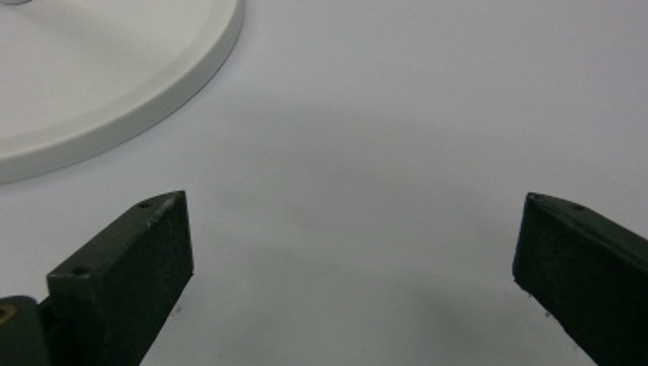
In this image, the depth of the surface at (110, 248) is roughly 0.06 m.
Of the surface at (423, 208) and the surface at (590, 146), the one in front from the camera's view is the surface at (423, 208).
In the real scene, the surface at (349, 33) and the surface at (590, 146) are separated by 0.12 m, point to point.
